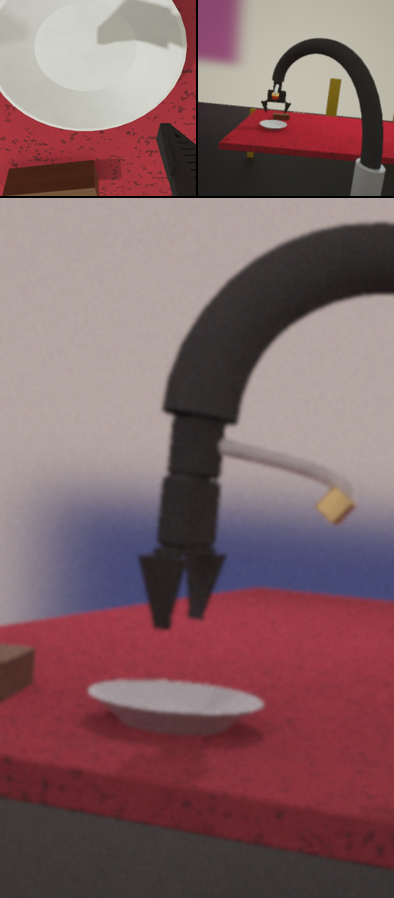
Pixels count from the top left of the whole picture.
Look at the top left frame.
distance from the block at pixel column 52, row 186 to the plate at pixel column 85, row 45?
Approximately 17 centimeters.
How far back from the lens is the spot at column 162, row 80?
Estimated at 21 centimeters.
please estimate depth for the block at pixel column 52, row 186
The camera is 29 centimeters from the block at pixel column 52, row 186.
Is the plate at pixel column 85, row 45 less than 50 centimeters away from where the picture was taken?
yes
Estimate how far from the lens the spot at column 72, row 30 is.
19 centimeters or so.
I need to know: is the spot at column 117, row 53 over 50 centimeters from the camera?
no
